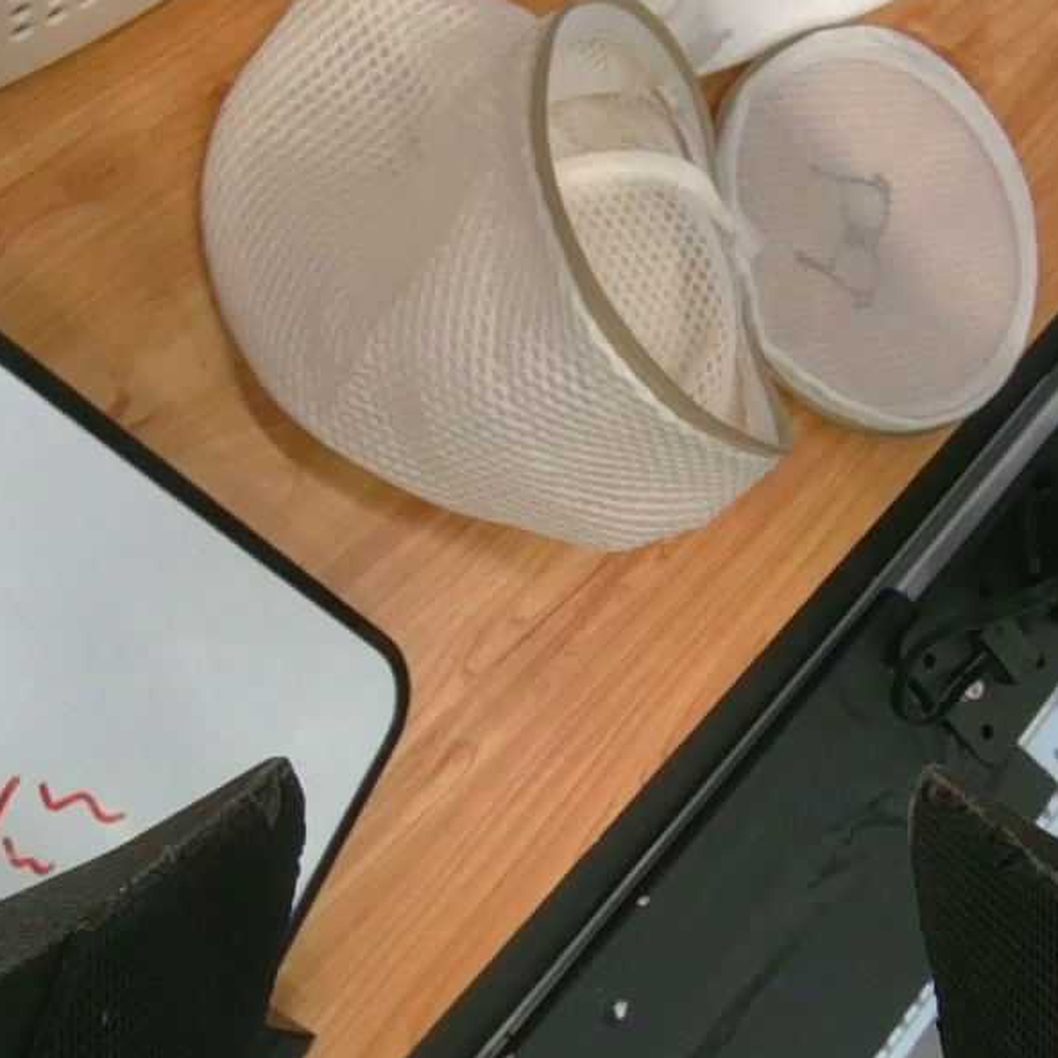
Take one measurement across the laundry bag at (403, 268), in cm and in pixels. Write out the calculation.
Real size ≈ 17.1 cm
Endpoints: (210, 268), (749, 268)
Size in pixels = 749 − 210 = 539 px
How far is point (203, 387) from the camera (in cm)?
35.7
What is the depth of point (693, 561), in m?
0.426
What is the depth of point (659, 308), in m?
0.368
